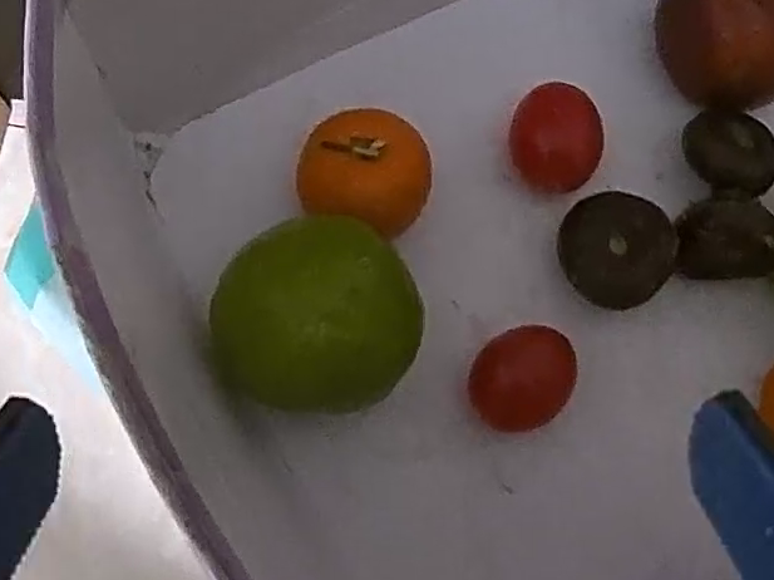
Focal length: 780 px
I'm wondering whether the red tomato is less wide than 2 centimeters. nope
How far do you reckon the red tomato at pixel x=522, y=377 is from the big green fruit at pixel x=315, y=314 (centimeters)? ~6.8 centimeters
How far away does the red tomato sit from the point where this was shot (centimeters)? ~22.6 centimeters
